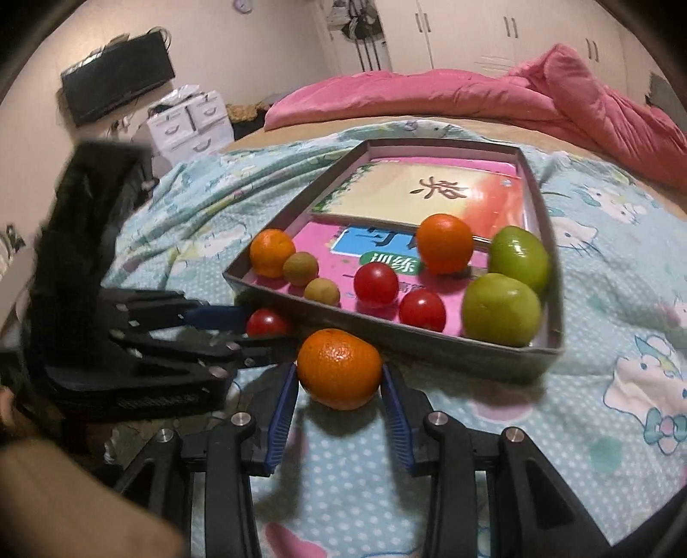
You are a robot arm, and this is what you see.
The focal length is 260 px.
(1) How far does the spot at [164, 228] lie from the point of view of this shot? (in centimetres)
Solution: 35.1 centimetres from the camera.
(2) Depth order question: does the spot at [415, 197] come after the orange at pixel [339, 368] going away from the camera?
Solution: Yes.
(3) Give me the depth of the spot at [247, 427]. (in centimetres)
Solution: 7.2 centimetres.
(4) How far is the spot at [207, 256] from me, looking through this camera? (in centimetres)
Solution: The spot at [207, 256] sits about 25.9 centimetres away.
